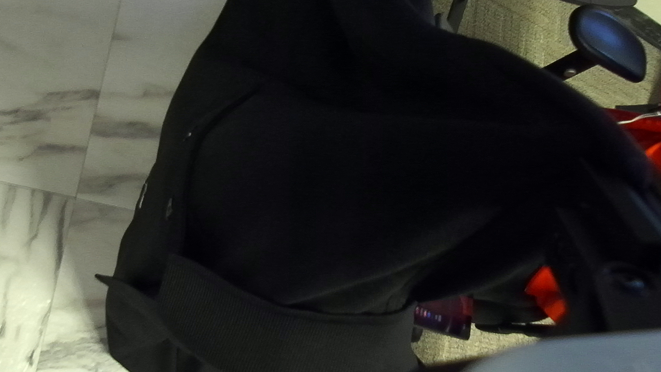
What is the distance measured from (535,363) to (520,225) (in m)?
0.086

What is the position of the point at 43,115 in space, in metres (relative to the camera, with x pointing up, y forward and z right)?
(0.056, 0.501, -0.229)

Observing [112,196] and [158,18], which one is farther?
[158,18]

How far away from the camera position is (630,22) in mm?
2498

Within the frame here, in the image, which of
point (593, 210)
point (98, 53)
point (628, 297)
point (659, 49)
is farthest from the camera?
point (659, 49)

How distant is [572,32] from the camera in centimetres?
110.0

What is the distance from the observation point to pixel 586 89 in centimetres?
230.7

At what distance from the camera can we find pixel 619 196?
4.95 inches

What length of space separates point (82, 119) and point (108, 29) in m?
0.084

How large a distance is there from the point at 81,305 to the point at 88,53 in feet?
0.689

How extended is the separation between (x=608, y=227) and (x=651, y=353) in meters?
0.052

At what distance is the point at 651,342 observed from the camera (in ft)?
0.245

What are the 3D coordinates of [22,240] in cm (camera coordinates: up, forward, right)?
(-4.3, 47.8, -23.6)

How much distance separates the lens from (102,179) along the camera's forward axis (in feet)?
1.691

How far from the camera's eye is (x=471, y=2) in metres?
2.111

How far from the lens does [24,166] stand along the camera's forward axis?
0.488m

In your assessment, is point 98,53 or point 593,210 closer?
point 593,210
